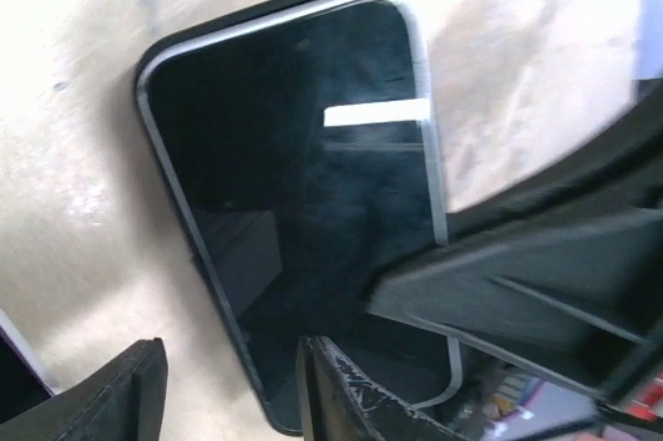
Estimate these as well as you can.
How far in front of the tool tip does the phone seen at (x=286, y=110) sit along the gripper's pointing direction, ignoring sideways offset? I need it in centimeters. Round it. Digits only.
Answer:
4
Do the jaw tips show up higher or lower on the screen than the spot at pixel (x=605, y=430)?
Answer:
higher
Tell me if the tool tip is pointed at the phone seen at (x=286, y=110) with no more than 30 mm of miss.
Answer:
no
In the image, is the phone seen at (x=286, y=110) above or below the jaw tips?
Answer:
above
